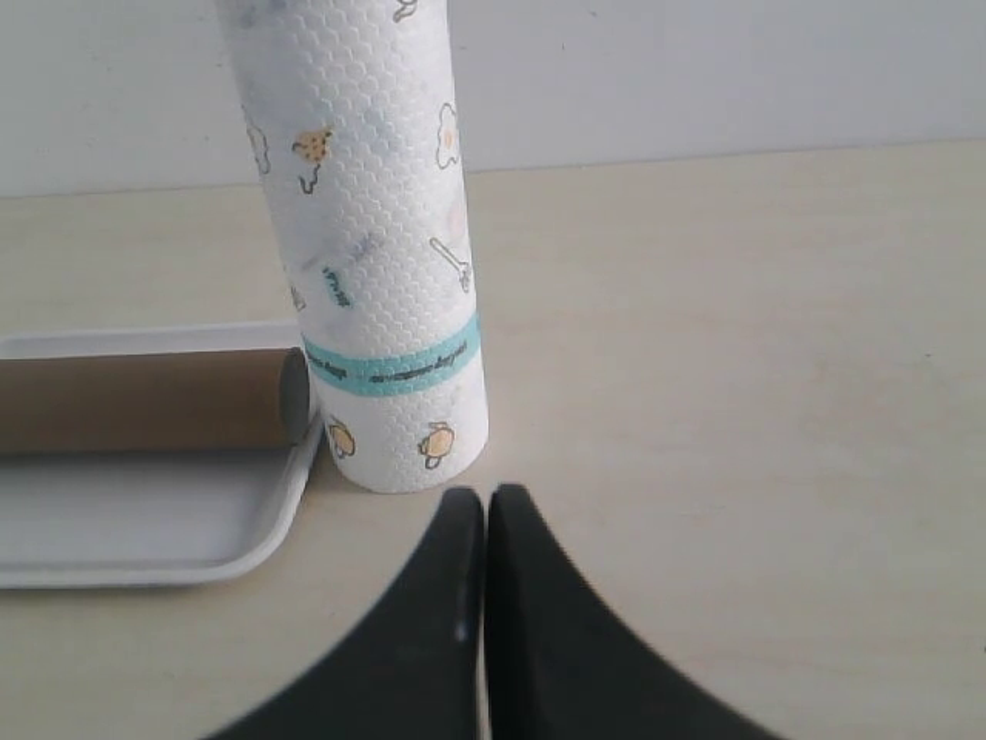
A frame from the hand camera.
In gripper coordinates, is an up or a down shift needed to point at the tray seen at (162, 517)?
down
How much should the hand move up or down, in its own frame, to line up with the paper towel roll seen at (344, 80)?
0.064 m up
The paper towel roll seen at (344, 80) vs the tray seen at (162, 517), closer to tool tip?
paper towel roll
